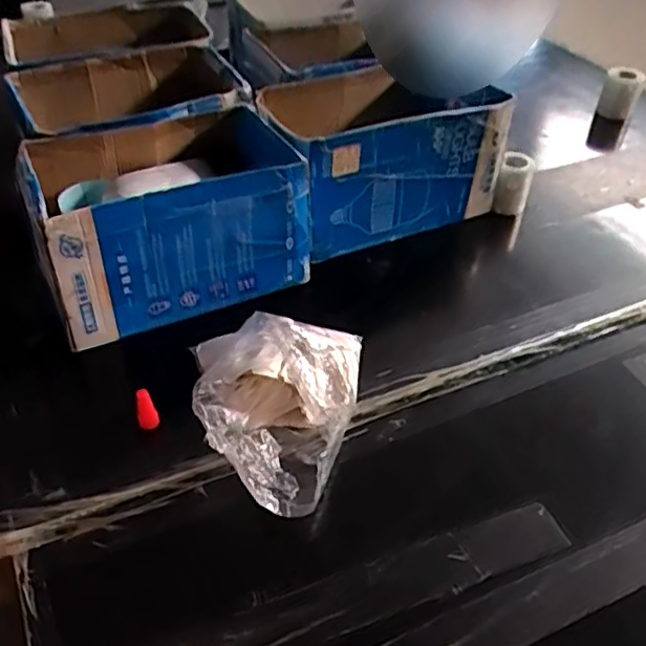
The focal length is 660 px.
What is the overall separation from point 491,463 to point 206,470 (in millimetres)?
249

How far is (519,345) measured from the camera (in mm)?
700

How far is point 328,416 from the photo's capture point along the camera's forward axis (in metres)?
0.62

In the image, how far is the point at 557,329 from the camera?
2.362 ft

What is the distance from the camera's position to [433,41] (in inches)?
48.10

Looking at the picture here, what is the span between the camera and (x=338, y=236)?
2.593 feet

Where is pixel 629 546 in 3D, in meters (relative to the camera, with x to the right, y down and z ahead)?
(0.246, 0.180, 0.538)

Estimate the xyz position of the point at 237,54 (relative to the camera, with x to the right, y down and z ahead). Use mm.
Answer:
(-143, -450, 1121)

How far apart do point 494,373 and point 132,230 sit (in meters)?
0.38

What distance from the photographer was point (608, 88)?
1.12 m

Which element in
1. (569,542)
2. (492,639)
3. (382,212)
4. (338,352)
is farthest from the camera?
(382,212)

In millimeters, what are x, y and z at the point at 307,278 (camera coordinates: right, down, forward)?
(-18, -52, 776)

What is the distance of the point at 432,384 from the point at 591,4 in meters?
1.09

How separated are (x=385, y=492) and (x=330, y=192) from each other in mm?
353

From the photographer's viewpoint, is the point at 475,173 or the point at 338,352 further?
the point at 475,173

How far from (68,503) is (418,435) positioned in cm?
31.0

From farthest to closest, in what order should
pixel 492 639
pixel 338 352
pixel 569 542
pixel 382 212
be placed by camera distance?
pixel 382 212
pixel 338 352
pixel 569 542
pixel 492 639

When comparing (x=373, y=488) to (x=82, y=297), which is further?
(x=82, y=297)

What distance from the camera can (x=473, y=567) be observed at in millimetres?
518

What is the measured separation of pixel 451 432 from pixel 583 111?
110.7 centimetres

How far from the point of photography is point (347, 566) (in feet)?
1.69

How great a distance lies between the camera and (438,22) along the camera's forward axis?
121.9 centimetres

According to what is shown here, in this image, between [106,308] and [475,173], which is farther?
[475,173]
